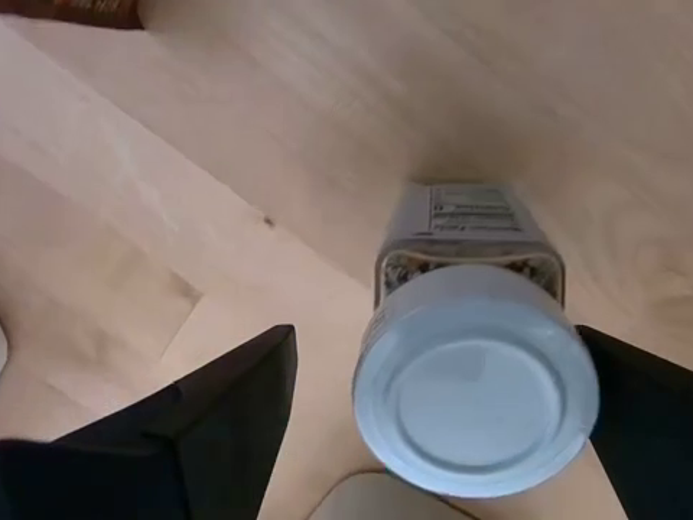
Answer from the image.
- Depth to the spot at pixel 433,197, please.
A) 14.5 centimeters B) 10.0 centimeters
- A)
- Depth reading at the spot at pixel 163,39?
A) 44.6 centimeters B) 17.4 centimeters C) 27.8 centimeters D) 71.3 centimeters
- B)
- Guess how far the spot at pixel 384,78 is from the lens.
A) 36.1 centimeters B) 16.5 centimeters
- B)
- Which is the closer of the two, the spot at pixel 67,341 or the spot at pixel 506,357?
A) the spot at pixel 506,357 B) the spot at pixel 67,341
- A)
